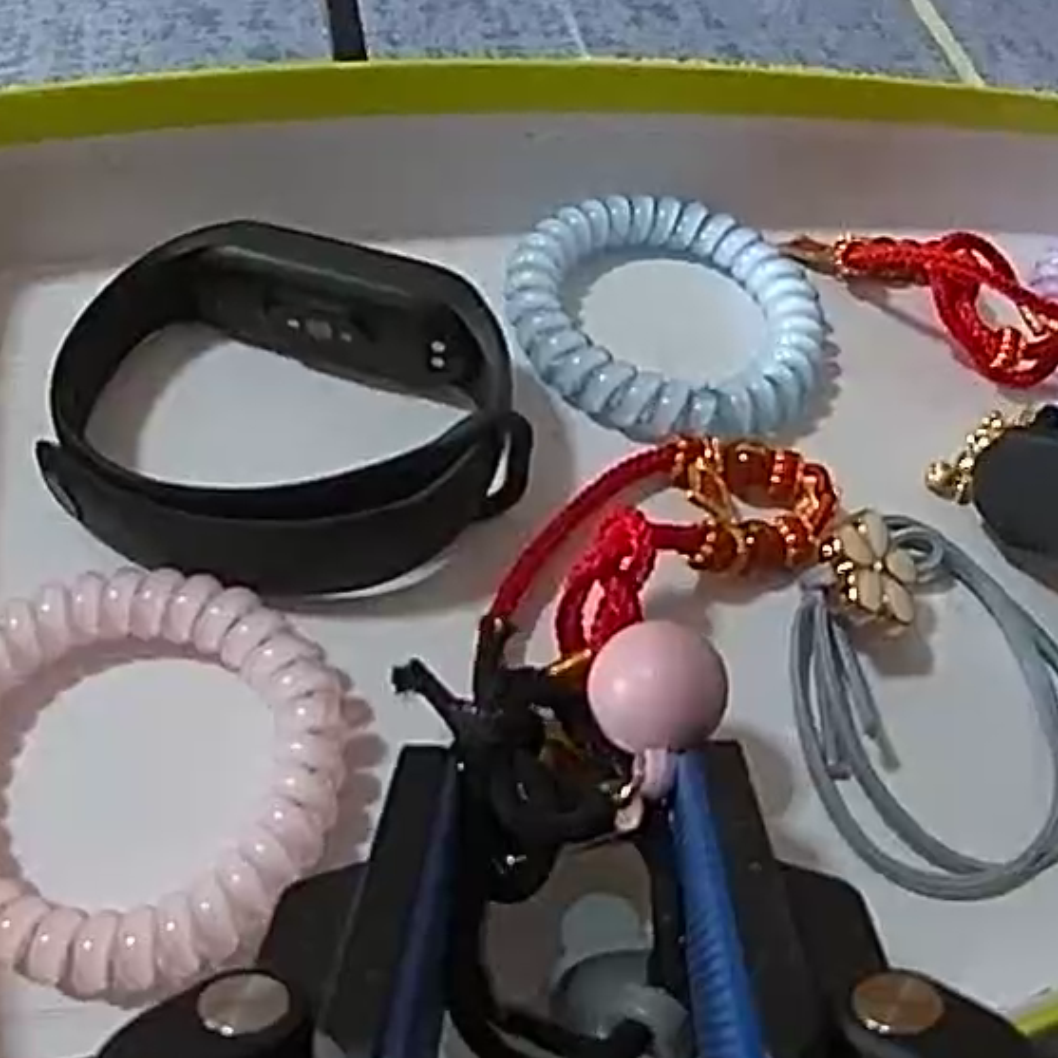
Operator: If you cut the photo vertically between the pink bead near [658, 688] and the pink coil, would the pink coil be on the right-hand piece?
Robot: No.
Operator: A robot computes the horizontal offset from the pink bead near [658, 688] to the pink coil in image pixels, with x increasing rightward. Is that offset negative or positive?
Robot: Negative.
